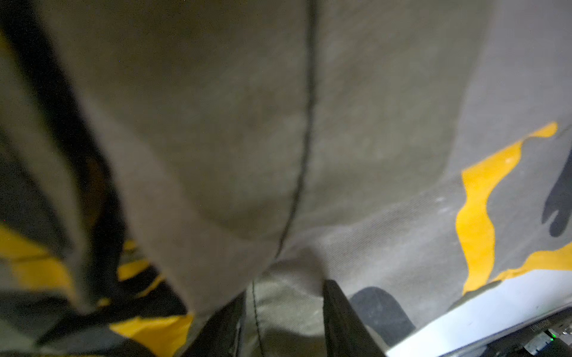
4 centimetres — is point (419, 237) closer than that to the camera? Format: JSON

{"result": false}

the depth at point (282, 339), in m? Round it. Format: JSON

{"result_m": 0.11}

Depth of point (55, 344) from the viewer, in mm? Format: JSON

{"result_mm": 77}

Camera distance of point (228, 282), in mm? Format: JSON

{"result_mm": 82}

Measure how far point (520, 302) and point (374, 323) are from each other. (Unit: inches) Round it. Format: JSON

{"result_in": 10}

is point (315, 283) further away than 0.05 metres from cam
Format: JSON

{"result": true}

